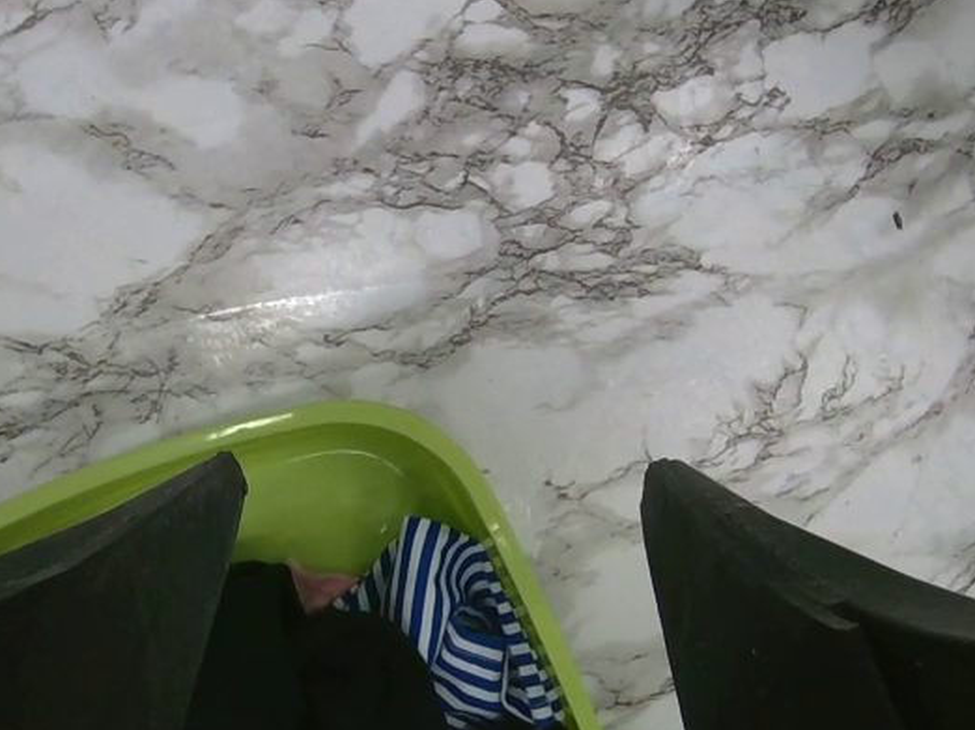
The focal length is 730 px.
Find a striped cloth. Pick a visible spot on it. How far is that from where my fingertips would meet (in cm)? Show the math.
Where the fingertips would meet: at (444, 480), depth: about 14.9 cm
Striped cloth: at (436, 583), depth: about 31.5 cm
Forward = object depth - fingertip depth = 31.5 - 14.9 = 16.6 cm
Right of the fingertips: about -1.1 cm
Down from the fingertips: about 6.5 cm
Straight-line distance = sqrt(forward^2 + right^2 + down^2) = sqrt(16.6^2 + (-1.1)^2 + 6.5^2) = 17.9 cm
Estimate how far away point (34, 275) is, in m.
0.33
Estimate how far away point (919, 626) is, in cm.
6.6
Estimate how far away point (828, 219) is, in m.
0.37
